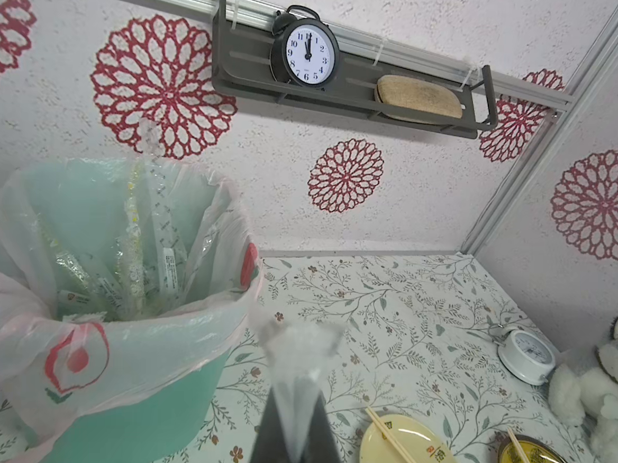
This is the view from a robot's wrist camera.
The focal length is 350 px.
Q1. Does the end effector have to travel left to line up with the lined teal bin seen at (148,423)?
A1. Yes

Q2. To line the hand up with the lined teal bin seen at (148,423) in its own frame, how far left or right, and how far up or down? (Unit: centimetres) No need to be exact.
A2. Left: 15 cm / down: 24 cm.

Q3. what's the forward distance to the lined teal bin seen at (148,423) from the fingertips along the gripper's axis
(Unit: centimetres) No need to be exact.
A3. Approximately 15 cm.

